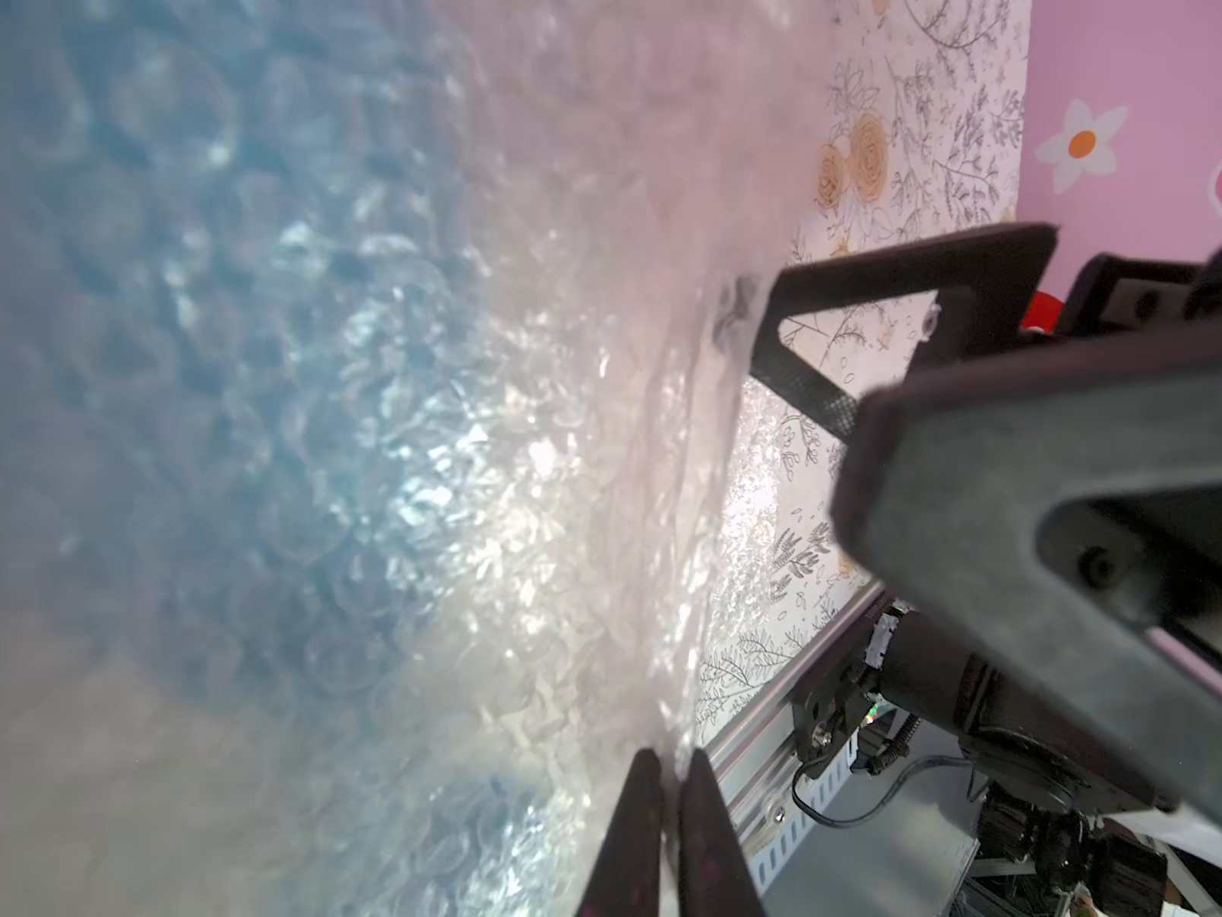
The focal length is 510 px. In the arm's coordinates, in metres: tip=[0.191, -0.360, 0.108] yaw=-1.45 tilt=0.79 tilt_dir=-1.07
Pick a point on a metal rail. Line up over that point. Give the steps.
Metal rail: at (764, 746)
Going straight down, the gripper lands at: (480, 599)
Offset right in the picture ~ 0.156 m
Offset up in the picture ~ -0.137 m
Picture right, in the arm's axes = (cos(yaw), sin(yaw)) = (cos(-1.45), sin(-1.45)) = (0.121, -0.993)
Picture up, in the arm's axes = (-sin(yaw), cos(yaw)) = (0.993, 0.121)
Move = offset right * picture right + offset up * picture up = 0.156 * (0.121, -0.993) + (-0.137) * (0.993, 0.121) = (-0.117, -0.171) m
Target = tip + move = (0.191, -0.360) + (-0.117, -0.171) = (0.074, -0.531) m
Length of the move = sqrt((-0.117)**2 + (-0.171)**2) = 0.207 m
Lined up before moving (within 0.02 m)? 0.207 >= 0.02, so no
